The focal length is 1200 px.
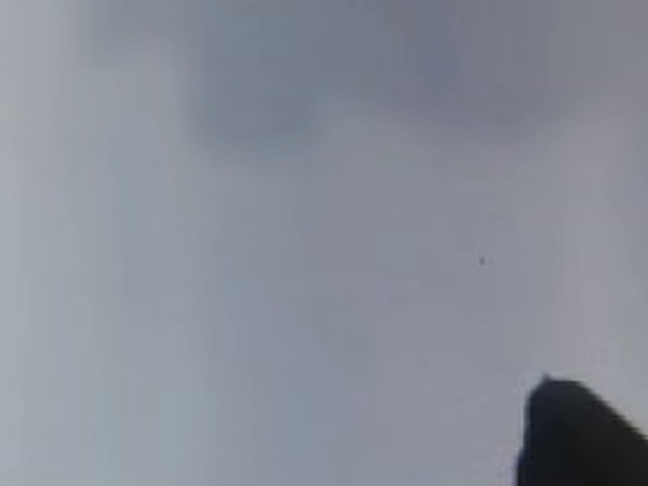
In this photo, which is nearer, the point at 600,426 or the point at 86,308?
the point at 600,426

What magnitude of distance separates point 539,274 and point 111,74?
0.330 feet

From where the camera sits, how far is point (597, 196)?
0.865 feet

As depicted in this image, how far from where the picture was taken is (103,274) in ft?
0.796

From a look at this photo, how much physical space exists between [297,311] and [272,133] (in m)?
0.038

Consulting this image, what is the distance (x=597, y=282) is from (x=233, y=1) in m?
0.099

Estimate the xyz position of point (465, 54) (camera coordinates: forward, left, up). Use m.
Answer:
(0.253, -0.030, 0.039)

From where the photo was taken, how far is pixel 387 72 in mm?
249

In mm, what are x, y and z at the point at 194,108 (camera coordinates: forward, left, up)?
(242, 26, 27)

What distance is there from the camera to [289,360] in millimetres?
254

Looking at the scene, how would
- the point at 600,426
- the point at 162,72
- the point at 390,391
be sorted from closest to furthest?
the point at 600,426, the point at 162,72, the point at 390,391

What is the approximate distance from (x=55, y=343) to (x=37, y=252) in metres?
0.019

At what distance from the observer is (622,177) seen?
26.4 cm

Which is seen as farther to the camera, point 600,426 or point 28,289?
point 28,289

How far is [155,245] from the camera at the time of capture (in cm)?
24.4

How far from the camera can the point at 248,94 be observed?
0.799 feet

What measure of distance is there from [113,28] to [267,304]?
6.5cm

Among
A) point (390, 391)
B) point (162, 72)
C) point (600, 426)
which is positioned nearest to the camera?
point (600, 426)

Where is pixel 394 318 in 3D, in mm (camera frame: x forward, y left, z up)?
(257, -15, -16)

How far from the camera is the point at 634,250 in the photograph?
267 mm

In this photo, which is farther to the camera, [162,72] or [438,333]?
[438,333]

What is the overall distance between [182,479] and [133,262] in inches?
1.84

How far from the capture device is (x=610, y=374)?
10.63 inches
